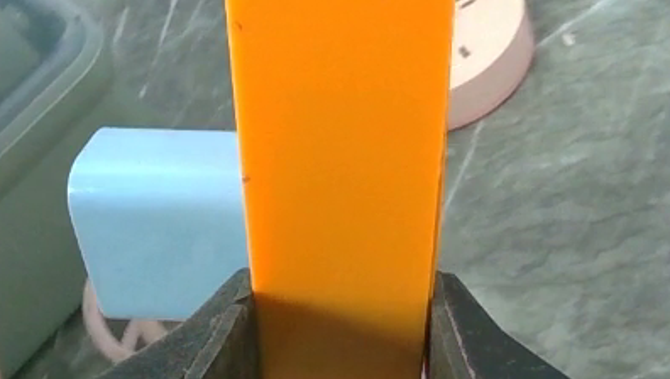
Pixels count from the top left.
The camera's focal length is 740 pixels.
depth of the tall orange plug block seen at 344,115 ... 10.6 centimetres
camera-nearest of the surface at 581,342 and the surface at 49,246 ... the surface at 581,342
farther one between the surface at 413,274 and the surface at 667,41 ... the surface at 667,41
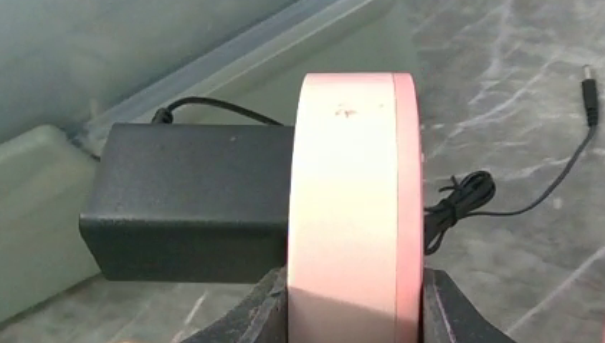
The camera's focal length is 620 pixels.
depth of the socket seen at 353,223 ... 12.7 centimetres
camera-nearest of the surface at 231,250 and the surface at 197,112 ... the surface at 231,250
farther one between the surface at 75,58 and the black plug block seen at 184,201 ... the surface at 75,58
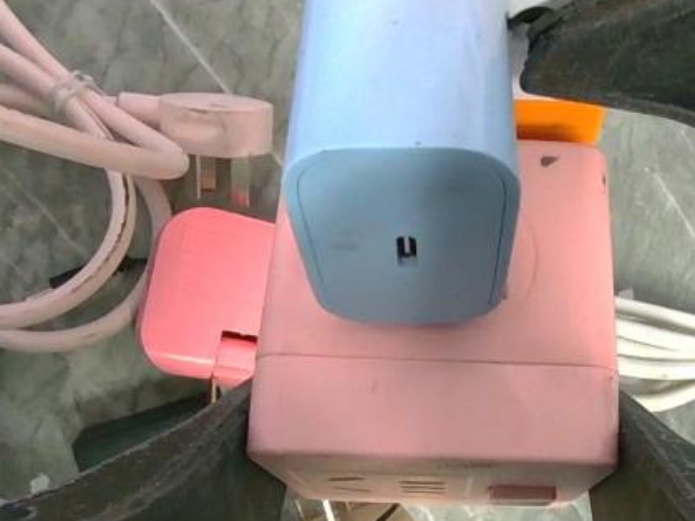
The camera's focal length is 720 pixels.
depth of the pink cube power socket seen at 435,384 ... 10.9 centimetres
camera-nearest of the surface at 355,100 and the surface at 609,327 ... the surface at 355,100
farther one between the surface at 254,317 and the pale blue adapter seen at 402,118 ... the surface at 254,317
